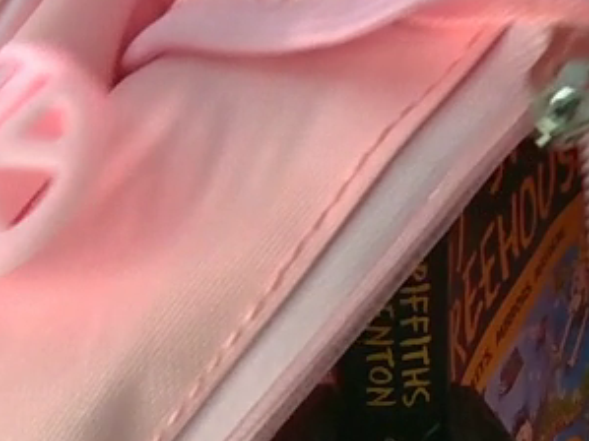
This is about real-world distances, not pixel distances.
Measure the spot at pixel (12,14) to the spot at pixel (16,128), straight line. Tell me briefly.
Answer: The distance is about 0.023 metres.
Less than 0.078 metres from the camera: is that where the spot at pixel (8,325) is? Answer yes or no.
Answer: no
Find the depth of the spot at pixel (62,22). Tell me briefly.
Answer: Estimated at 0.126 metres.
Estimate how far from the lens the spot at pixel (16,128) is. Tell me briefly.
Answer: Roughly 0.116 metres from the viewpoint.
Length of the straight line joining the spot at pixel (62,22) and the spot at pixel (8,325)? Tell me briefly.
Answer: Estimated: 0.044 metres.
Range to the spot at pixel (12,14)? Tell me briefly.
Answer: Somewhere near 0.130 metres.
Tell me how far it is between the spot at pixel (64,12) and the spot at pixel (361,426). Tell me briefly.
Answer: Straight line: 0.071 metres.
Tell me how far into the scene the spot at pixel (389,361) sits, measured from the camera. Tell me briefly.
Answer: It's 0.113 metres away.
